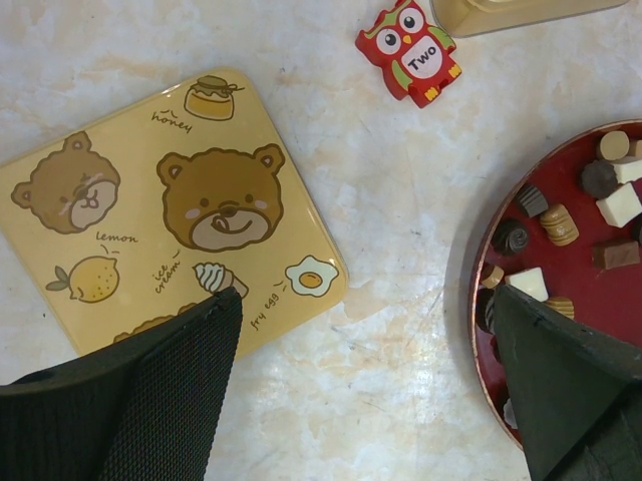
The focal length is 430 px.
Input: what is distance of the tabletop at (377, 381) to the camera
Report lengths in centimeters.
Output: 33.4
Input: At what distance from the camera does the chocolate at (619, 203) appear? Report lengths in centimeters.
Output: 32.2
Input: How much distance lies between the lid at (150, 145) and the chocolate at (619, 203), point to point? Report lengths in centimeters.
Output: 35.1
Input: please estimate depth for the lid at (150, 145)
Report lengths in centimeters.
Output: 29.4
